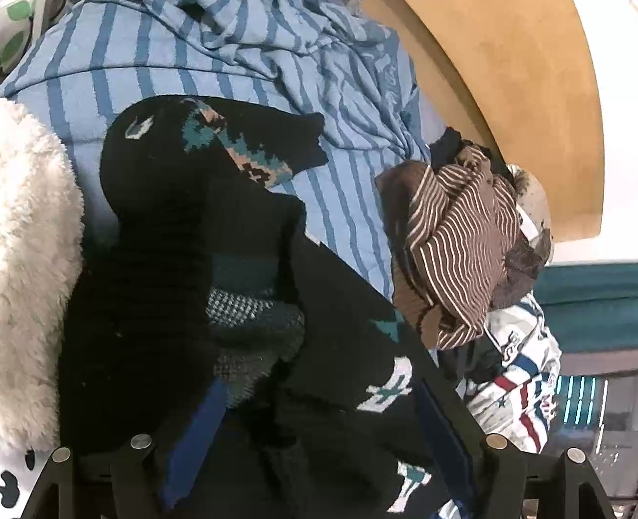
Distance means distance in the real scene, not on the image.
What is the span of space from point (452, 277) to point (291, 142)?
0.32m

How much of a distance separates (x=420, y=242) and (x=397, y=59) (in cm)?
40.0

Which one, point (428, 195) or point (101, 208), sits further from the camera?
point (428, 195)

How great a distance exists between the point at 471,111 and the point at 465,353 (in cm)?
59.2

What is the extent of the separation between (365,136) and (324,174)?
12.2 centimetres

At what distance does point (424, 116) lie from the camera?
593 millimetres

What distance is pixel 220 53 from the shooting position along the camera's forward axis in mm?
252

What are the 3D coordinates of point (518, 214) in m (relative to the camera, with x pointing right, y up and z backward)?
(0.517, 0.136, -0.662)

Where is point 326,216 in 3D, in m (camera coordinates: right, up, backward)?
(0.008, 0.052, -0.359)

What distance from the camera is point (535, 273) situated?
2.494 ft

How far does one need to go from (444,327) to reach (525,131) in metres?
0.59

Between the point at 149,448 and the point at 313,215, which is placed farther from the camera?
the point at 313,215

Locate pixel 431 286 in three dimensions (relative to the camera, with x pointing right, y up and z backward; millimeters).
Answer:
(172, -38, -441)

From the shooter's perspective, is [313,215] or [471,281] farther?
[471,281]

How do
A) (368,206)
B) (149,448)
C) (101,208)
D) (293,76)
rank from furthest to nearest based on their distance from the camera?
(368,206) → (293,76) → (101,208) → (149,448)

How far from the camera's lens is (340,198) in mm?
384

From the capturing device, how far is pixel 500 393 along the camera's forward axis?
24.57 inches

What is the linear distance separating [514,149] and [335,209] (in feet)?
2.21

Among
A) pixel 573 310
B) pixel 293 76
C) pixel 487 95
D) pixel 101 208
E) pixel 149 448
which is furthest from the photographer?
pixel 573 310

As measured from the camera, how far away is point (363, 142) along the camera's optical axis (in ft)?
1.39

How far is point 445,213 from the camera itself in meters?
0.46

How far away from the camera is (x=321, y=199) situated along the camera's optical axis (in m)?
0.36

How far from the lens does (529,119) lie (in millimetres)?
578
